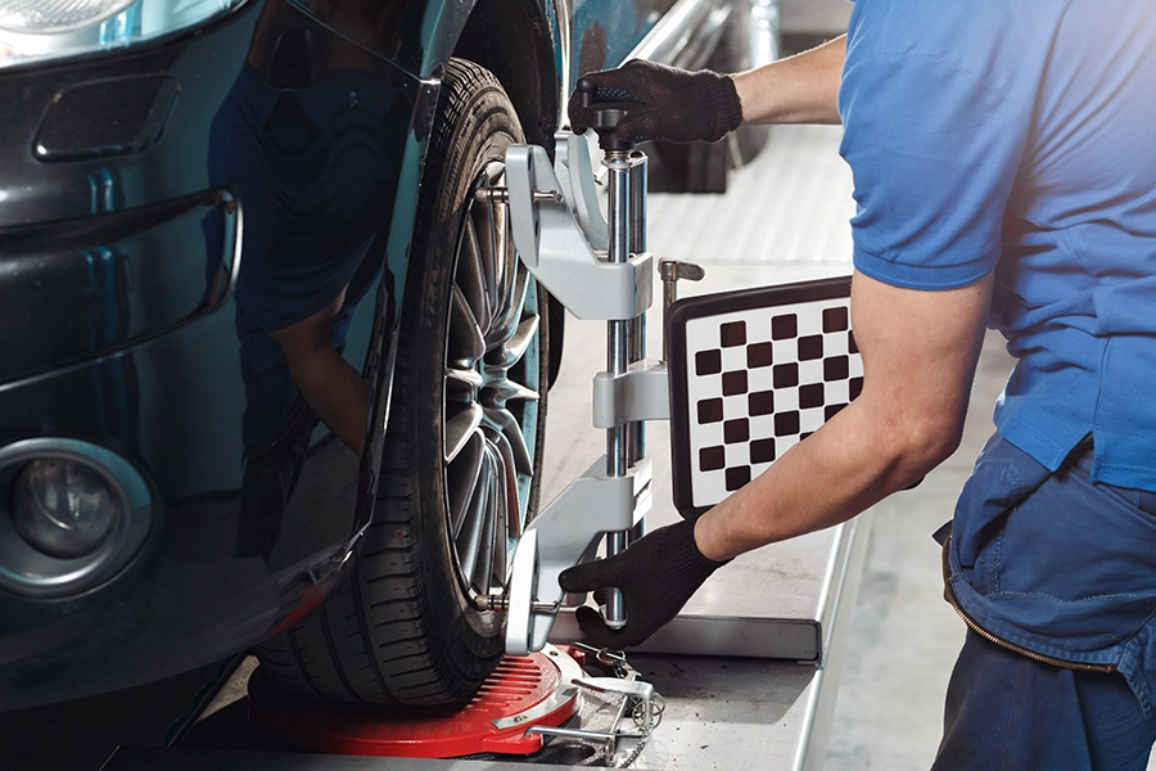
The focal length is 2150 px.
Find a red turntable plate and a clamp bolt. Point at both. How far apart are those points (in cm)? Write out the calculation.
Red turntable plate: pixel (429, 726), depth ≈ 223.8 cm
Clamp bolt: pixel (672, 285), depth ≈ 226.4 cm
Gap in the image plane ≈ 52.5 cm
Depth gap = 226.4 − 223.8 = 2.6 cm
Total distance = √(gap in the image plane² + depth gap²) = √(52.5² + 2.6²) = 52.6 cm
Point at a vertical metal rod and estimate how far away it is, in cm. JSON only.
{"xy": [615, 351], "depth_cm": 219.5}
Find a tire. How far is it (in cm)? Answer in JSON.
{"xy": [443, 440], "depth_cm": 213.4}
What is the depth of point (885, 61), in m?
1.739
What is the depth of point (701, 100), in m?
2.208
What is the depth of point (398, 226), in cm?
195.6
